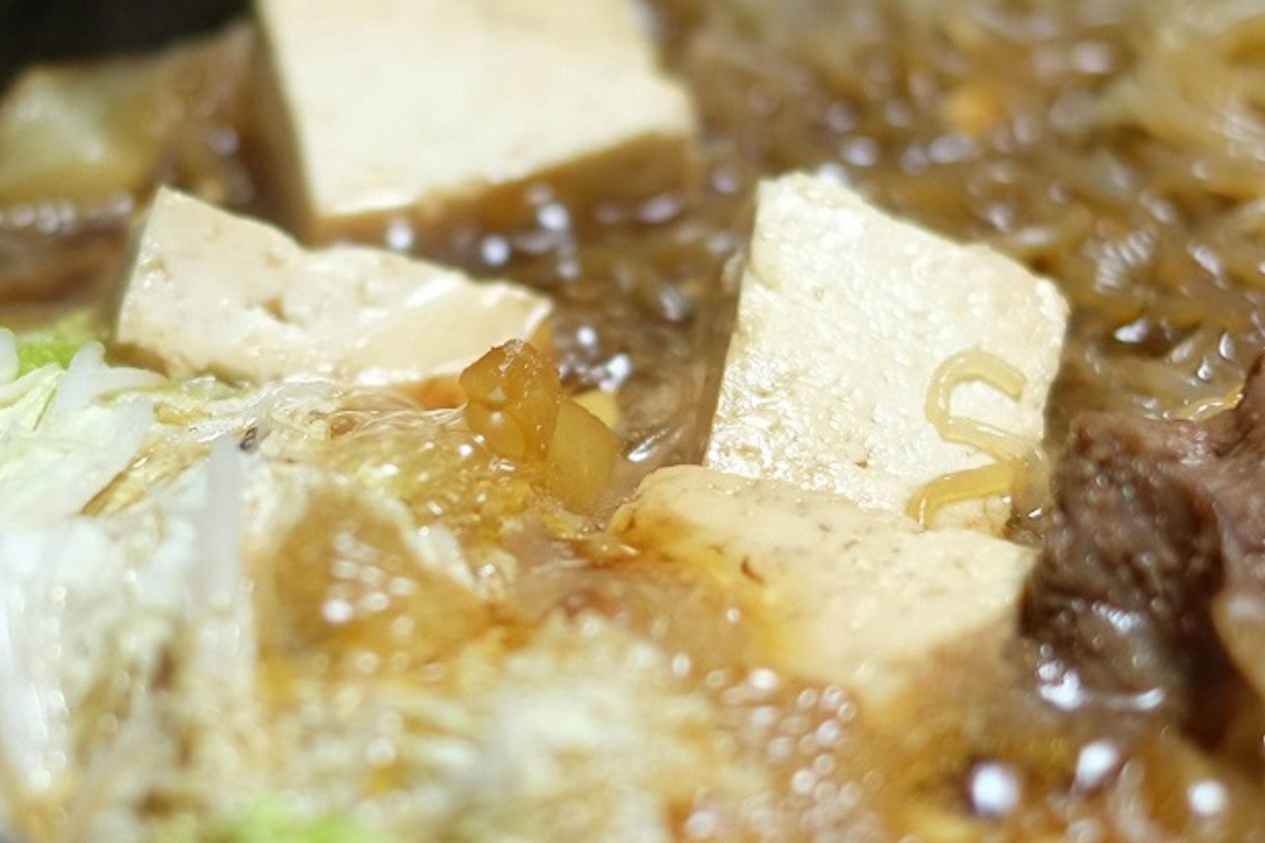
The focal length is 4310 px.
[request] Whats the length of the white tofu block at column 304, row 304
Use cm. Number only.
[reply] 5.0
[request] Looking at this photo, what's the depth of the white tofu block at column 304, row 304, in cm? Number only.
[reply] 49.8
